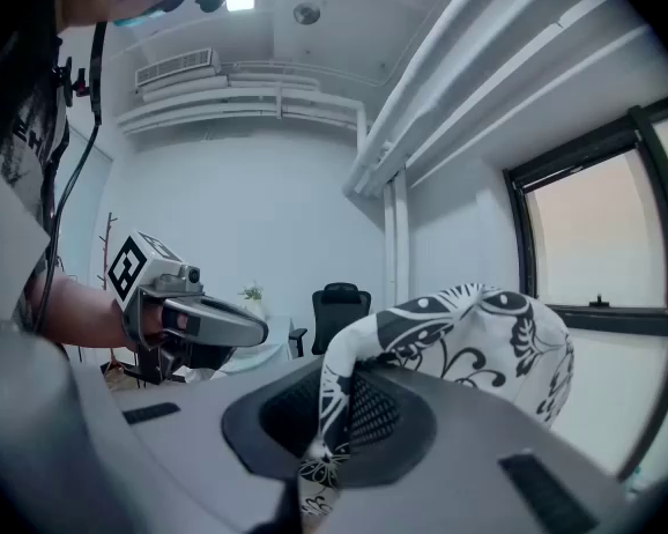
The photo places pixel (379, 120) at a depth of 86 cm.
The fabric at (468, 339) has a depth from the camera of 9 cm.
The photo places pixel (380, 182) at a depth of 146 cm.
